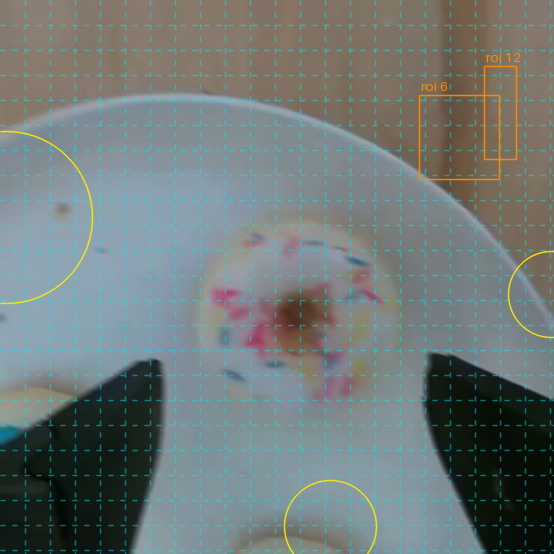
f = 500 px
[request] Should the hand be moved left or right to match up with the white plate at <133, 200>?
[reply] left
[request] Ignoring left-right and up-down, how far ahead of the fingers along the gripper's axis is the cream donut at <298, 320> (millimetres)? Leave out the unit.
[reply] 21
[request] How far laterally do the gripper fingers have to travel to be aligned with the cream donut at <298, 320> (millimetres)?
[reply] 4 to the right
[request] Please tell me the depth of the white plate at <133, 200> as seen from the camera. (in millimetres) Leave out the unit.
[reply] 129
